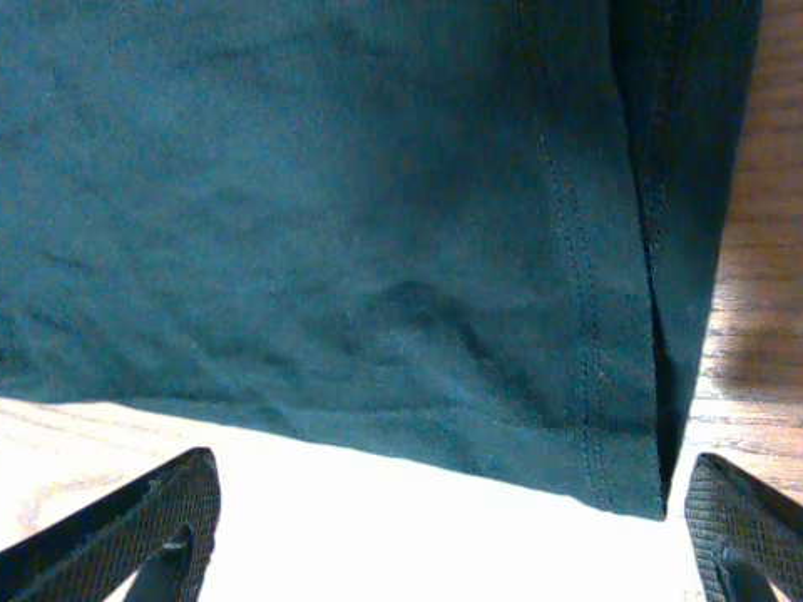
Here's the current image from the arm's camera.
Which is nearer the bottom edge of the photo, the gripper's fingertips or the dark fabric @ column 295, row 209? the gripper's fingertips
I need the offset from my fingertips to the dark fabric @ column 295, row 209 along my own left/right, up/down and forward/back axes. 38 mm to the left, 36 mm up, 56 mm forward
